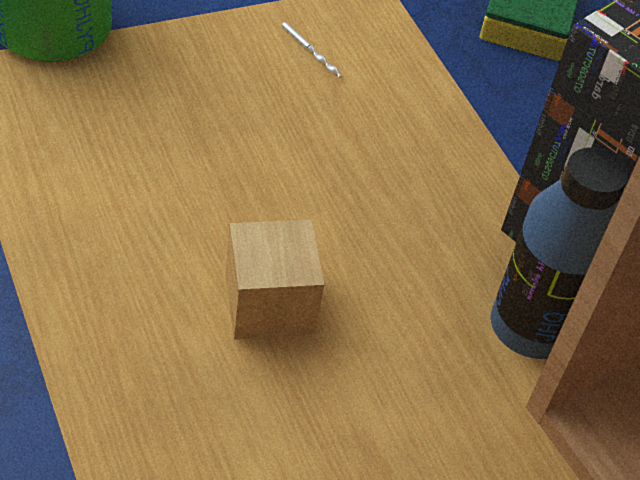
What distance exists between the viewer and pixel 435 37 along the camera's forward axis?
32.77 inches

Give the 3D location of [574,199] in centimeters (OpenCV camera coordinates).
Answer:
(12.5, -2.0, 58.1)

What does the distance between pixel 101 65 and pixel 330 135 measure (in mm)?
158

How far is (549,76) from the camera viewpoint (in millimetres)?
819

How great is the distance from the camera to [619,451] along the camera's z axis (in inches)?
24.17

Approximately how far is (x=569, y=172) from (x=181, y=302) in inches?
8.88

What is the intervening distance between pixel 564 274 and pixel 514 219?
0.346ft

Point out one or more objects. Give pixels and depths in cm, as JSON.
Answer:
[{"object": "bottle", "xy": [556, 251], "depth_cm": 59.5}]

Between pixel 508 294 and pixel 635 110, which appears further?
pixel 508 294

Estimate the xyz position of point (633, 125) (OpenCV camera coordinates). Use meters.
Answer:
(0.159, -0.058, 0.600)

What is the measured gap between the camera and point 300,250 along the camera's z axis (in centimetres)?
63.4

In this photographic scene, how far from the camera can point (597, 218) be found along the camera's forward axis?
0.585 meters

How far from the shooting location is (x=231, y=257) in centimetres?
64.0

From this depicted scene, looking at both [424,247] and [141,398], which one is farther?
[424,247]

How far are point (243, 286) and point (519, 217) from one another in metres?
0.184

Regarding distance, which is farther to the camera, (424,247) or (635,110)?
(424,247)

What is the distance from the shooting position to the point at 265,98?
772mm

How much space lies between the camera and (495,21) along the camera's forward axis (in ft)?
2.690
